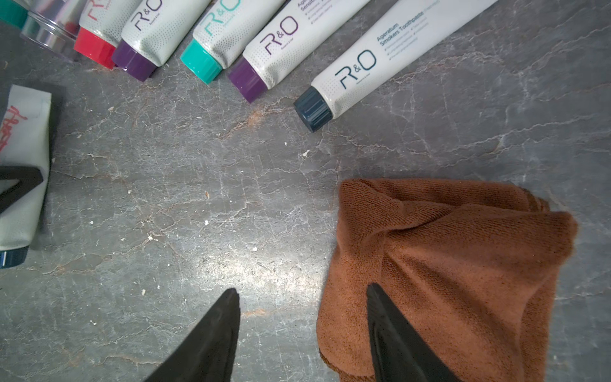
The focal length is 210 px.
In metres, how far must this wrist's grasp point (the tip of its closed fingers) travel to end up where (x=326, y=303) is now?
0.095

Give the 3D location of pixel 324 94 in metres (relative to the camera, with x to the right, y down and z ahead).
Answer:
(0.016, -0.061, 0.151)

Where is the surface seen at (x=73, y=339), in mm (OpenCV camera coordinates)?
(-253, 158, 237)

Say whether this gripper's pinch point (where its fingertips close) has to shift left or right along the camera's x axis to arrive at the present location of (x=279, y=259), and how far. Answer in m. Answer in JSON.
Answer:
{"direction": "left", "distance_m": 0.021}

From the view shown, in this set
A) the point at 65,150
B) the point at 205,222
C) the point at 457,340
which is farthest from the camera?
the point at 65,150

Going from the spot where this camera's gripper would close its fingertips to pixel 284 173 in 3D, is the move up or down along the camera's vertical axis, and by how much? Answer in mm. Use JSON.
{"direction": "up", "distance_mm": 62}

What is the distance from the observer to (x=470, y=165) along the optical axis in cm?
16.7

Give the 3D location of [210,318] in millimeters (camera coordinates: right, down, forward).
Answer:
(-30, 40, 70)

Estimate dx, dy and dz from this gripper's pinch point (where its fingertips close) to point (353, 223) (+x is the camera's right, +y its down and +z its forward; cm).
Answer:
(3.7, -2.6, 6.1)

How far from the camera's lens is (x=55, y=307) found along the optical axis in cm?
23.9

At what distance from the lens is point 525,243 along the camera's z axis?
131 mm

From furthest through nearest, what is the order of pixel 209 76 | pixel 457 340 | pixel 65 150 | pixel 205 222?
pixel 65 150 → pixel 205 222 → pixel 209 76 → pixel 457 340

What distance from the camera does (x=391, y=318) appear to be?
2.71 inches

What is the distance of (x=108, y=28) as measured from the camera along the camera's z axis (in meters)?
0.189

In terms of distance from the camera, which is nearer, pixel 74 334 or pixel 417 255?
pixel 417 255

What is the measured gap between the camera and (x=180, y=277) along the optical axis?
212 millimetres

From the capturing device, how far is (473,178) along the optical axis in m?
0.168

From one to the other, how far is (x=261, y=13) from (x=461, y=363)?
28.6cm

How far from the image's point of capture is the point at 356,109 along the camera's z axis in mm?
178

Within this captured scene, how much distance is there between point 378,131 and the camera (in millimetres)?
176

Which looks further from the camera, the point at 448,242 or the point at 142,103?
the point at 142,103

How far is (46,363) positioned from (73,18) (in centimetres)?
34.8

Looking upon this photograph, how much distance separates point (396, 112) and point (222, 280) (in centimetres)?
21.0

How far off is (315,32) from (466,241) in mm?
173

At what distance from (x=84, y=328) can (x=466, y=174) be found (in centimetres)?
40.4

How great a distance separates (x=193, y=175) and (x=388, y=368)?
0.199 metres

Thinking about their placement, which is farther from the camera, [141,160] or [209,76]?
[141,160]
